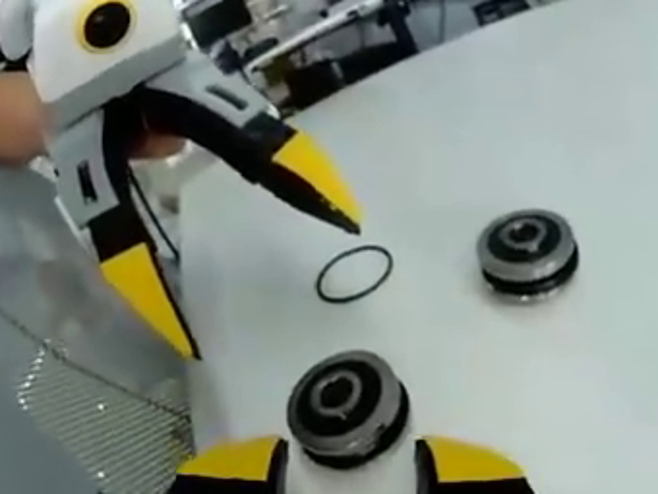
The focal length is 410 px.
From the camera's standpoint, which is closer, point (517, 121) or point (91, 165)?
point (91, 165)

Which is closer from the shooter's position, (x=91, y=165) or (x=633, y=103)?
(x=91, y=165)

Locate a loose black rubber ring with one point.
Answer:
(355, 274)

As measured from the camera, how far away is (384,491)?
116mm

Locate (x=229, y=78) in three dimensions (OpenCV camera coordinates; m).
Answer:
(-0.051, -0.084, 0.188)

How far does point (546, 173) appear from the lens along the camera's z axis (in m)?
0.214

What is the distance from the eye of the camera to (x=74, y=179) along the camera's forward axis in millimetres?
155

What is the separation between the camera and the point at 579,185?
19.2cm

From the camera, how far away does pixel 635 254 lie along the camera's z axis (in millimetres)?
139

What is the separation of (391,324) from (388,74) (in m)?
0.522

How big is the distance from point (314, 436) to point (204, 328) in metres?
0.135

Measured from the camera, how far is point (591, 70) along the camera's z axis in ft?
1.016

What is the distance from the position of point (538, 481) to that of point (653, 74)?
0.354 metres

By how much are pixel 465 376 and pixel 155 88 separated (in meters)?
0.189

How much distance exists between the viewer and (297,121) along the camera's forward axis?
0.573 meters

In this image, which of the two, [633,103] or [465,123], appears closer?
[633,103]

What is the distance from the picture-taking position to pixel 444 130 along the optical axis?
0.322 meters

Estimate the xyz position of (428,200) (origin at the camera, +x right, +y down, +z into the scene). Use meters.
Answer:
(0.061, -0.028, 0.245)
